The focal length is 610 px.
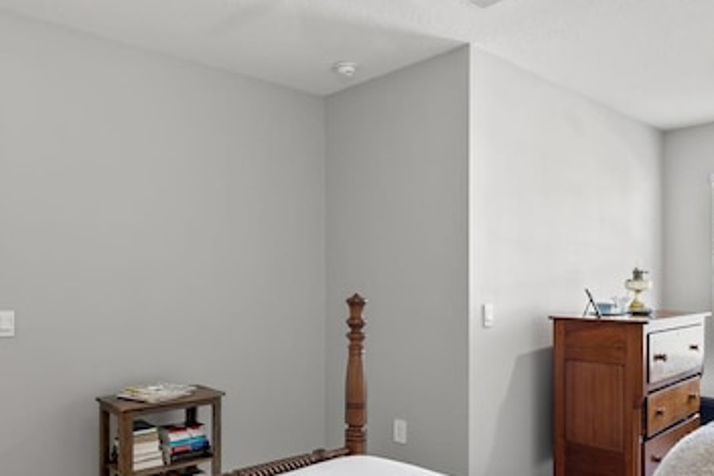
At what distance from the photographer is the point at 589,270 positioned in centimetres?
415

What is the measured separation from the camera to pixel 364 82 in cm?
382

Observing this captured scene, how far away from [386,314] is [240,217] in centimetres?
104

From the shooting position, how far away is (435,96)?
3458 mm

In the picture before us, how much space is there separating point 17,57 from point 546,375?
11.0 feet

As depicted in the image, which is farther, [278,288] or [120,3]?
[278,288]

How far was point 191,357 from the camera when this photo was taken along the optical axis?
10.7 feet

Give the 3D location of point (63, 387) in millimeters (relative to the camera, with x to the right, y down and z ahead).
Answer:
(-1424, 728, 2773)

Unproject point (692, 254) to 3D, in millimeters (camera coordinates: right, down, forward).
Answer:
(2616, 152, 5022)

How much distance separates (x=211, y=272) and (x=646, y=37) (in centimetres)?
256

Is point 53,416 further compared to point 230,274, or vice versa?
point 230,274

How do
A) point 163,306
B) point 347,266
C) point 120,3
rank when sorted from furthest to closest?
point 347,266 → point 163,306 → point 120,3

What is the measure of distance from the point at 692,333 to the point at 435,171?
6.28 ft

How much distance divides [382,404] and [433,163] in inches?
56.3

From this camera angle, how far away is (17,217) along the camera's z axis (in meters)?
2.68

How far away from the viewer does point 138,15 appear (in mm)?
2821

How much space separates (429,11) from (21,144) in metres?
1.96

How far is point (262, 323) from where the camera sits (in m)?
3.63

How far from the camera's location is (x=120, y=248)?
3037mm

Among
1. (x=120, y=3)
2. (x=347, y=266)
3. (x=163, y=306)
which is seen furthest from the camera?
(x=347, y=266)

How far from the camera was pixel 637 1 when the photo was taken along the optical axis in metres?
2.84

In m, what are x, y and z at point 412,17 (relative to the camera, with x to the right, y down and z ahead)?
(0.24, -1.01, 2.94)
